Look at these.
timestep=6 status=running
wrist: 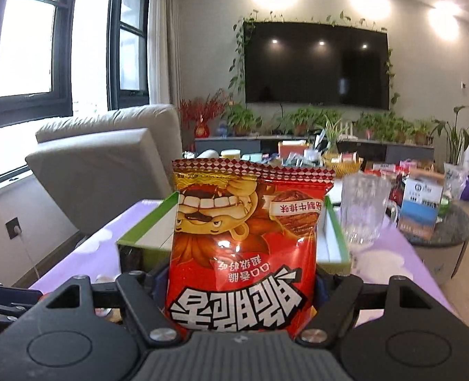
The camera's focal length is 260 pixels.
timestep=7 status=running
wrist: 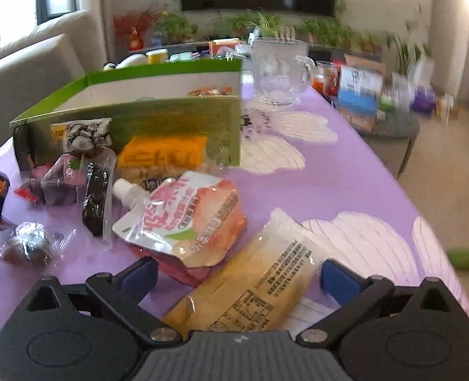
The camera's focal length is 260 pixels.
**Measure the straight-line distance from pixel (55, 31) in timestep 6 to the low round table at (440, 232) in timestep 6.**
Approximately 86 inches.

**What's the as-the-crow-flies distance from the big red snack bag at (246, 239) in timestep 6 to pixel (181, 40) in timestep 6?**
I'd say 115 inches.

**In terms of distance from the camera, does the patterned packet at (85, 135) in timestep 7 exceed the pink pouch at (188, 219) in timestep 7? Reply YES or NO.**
YES

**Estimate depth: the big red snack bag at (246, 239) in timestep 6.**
Close to 4 inches.

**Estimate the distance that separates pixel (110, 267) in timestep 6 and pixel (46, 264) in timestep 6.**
Around 45 inches.

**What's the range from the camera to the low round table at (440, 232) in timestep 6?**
The depth is 27 inches.

